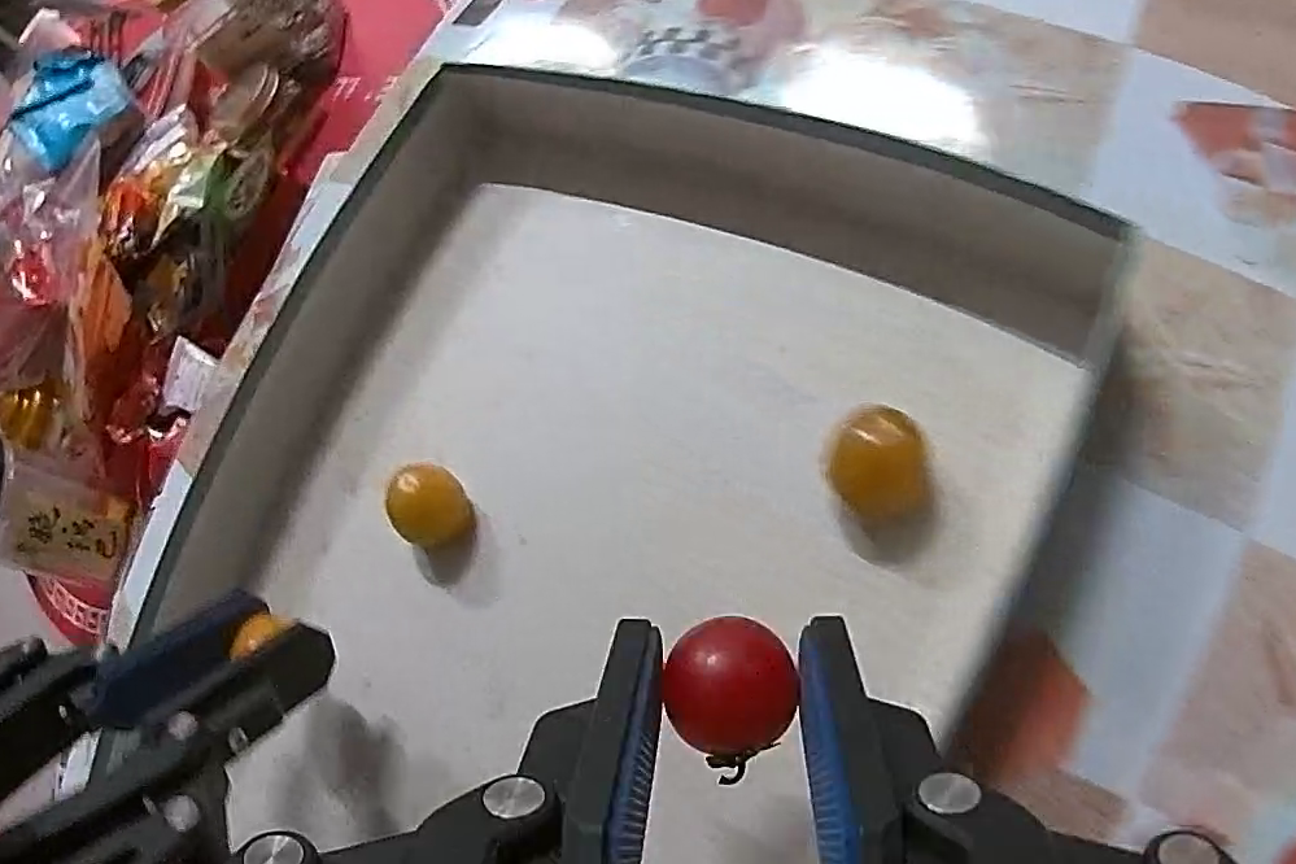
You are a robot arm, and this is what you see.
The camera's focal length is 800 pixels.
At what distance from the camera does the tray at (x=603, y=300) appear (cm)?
21.4 centimeters
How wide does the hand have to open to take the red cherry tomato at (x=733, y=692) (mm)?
20 millimeters
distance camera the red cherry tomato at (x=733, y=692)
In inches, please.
4.3 inches
